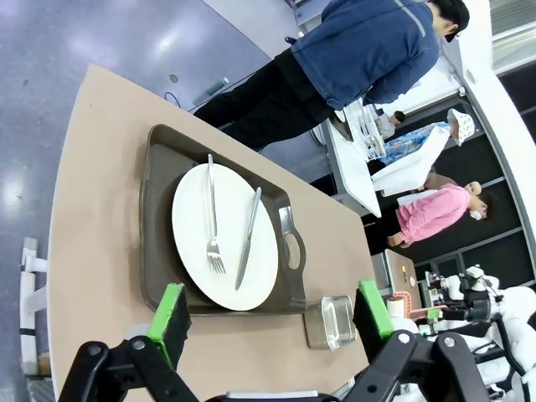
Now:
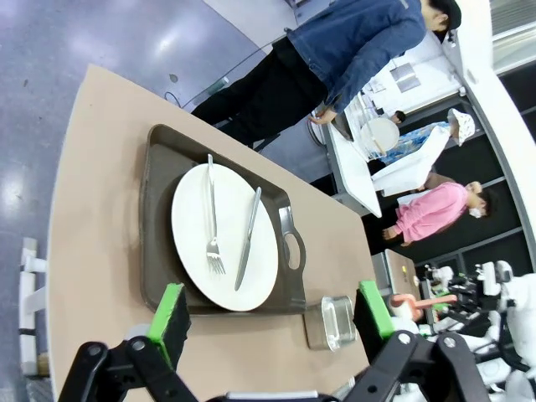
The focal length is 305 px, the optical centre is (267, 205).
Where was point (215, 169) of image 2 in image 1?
[215, 169]
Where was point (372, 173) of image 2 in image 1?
[371, 173]
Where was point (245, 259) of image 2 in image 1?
[245, 258]
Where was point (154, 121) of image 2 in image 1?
[154, 122]
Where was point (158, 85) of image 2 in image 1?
[158, 85]
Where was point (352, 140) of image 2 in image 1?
[351, 140]
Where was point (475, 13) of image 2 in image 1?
[475, 13]
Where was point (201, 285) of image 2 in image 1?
[201, 284]
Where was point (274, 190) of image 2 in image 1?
[274, 190]
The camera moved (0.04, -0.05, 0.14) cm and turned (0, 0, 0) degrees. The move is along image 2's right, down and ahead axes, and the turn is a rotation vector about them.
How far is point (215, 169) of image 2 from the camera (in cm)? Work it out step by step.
Match in image 1: (215, 169)
Lens distortion: small
With the camera's turn undone = (215, 169) rotated by (0, 0, 0) degrees = (215, 169)
Disparity in x = 215 - 215 = 0 px, too small to triangulate
Depth by eye ≈ 52.8 cm
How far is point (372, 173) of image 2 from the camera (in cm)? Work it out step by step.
Match in image 1: (371, 173)
Lens distortion: small
With the camera's turn undone = (371, 173) rotated by (0, 0, 0) degrees = (371, 173)
Disparity in x = 371 - 372 = -1 px, too small to triangulate
Depth by eye ≈ 190.9 cm
